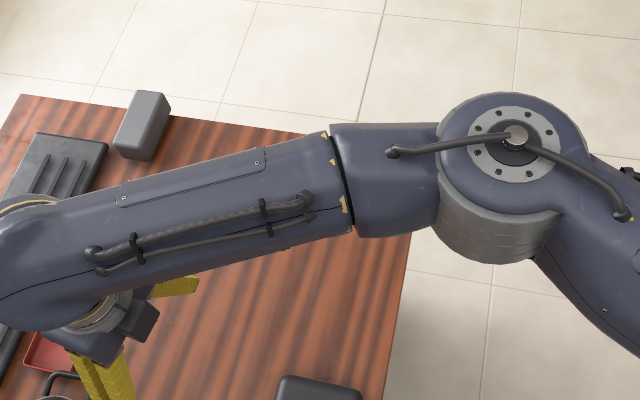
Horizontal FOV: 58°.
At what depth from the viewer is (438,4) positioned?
2.210 meters

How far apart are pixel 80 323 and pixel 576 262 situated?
1.236 feet

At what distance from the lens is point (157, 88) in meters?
2.153

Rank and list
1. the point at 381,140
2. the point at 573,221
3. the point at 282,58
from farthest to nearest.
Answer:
1. the point at 282,58
2. the point at 381,140
3. the point at 573,221

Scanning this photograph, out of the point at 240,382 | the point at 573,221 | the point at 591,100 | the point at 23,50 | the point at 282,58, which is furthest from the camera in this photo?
the point at 23,50

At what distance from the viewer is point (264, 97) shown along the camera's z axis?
82.14 inches

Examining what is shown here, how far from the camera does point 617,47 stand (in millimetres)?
2038

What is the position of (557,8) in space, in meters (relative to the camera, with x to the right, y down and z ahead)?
(0.876, -0.706, 2.145)

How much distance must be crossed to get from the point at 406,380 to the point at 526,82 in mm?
1098

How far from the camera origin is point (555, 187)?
364mm

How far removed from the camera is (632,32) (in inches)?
81.17

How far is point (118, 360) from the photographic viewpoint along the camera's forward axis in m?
0.543

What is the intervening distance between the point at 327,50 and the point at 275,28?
0.236 m

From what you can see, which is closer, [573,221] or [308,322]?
[573,221]

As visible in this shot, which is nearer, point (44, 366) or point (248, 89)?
point (44, 366)

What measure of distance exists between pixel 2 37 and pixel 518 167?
99.10 inches

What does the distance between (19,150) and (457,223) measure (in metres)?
1.014

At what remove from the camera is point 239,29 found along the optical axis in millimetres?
2250

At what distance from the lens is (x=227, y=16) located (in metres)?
2.288

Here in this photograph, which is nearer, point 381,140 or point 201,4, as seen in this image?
point 381,140

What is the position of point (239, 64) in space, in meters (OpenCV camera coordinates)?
(-0.300, -0.505, 2.168)

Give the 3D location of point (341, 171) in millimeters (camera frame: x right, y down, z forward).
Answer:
(15, -20, 402)

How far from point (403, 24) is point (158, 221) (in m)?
1.953
